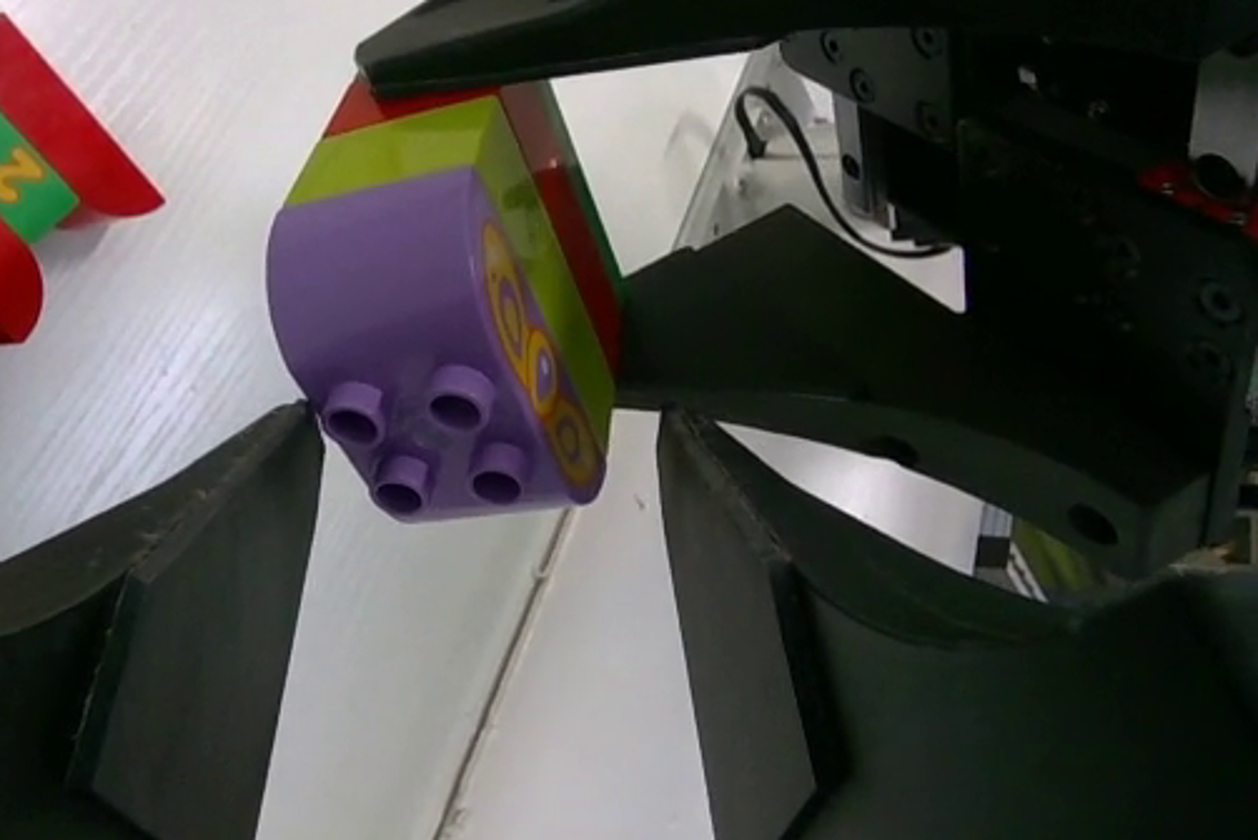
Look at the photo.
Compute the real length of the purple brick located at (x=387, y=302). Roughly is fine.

2 inches

